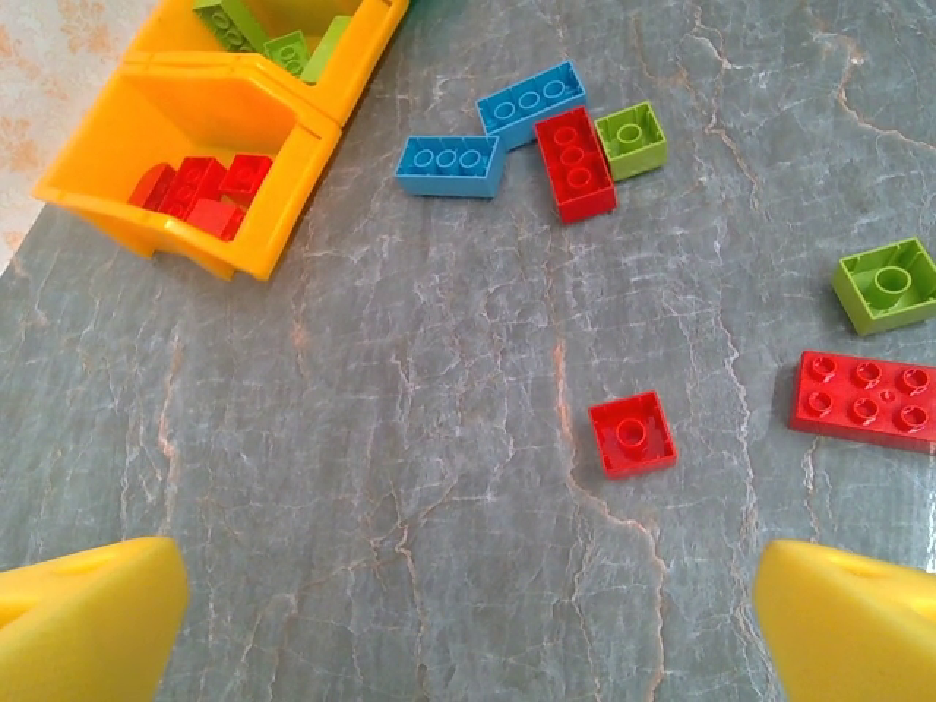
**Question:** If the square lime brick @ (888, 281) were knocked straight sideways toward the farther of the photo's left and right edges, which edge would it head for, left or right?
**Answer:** Left.

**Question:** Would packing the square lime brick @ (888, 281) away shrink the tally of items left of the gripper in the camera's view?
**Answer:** No.

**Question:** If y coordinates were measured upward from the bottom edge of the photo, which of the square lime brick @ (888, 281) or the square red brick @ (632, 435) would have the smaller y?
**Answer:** The square red brick.

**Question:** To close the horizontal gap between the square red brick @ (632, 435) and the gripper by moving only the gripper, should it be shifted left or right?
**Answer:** Right.

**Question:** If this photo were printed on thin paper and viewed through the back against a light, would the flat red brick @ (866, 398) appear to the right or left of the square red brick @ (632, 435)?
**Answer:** Left.

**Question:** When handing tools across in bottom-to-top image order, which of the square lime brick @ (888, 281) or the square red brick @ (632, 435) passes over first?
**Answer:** The square red brick.

